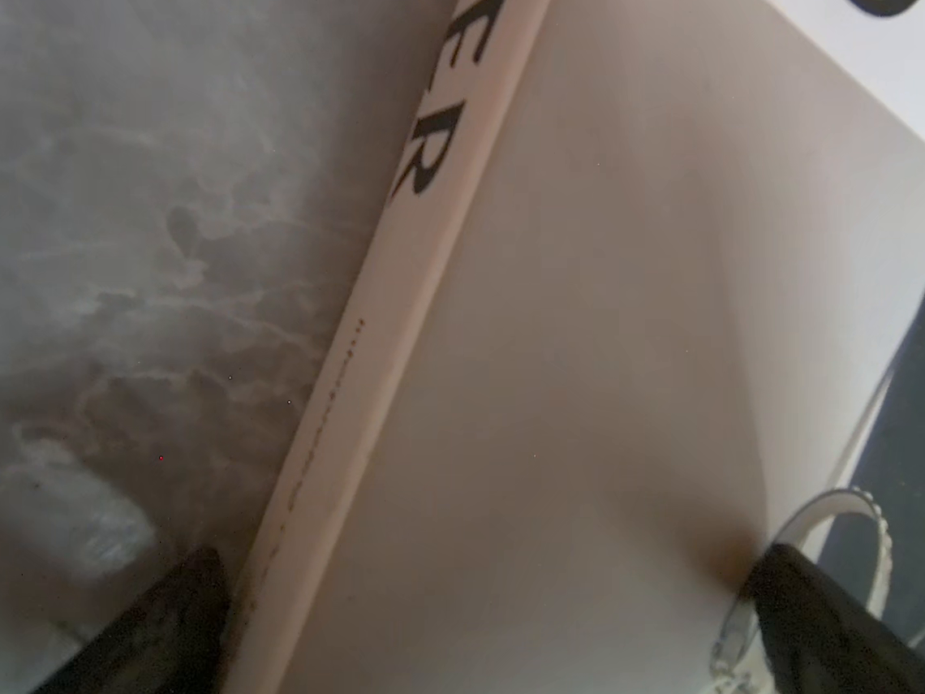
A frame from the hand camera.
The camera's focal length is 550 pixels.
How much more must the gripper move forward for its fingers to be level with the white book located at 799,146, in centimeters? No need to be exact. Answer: 2 cm.
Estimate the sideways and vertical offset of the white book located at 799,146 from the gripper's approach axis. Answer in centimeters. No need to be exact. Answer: 5 cm right, 7 cm up.
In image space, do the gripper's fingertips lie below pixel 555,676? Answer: No.
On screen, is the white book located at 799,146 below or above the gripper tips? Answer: Above.
